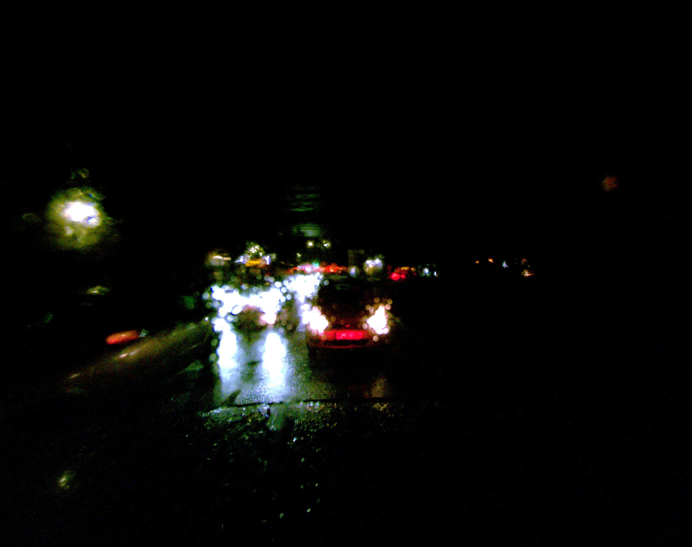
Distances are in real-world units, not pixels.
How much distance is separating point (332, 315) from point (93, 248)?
45.1ft

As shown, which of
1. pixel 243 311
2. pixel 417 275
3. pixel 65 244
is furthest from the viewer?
pixel 417 275

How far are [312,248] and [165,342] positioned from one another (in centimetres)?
7748

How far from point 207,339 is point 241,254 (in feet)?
256

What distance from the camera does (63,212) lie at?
1030cm

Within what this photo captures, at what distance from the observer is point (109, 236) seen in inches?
486

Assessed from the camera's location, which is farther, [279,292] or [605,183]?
[279,292]

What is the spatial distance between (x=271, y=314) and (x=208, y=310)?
3.87 m

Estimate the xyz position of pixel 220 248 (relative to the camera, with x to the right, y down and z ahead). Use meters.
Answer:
(-12.40, -2.70, 23.77)

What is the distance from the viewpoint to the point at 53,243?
991 centimetres

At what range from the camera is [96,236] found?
11675 millimetres

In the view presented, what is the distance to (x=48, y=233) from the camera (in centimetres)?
978

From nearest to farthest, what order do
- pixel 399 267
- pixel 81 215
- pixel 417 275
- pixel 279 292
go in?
pixel 279 292
pixel 81 215
pixel 417 275
pixel 399 267

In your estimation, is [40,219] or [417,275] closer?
[40,219]

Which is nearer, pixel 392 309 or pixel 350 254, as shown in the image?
pixel 392 309

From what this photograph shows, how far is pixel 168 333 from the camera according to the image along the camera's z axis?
3.38 meters

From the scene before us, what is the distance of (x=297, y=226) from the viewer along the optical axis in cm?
1765

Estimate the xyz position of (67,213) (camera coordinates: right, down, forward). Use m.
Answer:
(-12.04, -2.68, 10.44)

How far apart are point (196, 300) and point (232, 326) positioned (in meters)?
3.83

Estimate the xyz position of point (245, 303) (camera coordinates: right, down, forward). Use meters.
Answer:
(-3.39, 0.91, 8.09)

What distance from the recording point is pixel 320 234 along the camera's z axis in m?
21.3

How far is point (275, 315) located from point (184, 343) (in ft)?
16.2

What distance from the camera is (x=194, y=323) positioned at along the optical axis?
4.04 meters
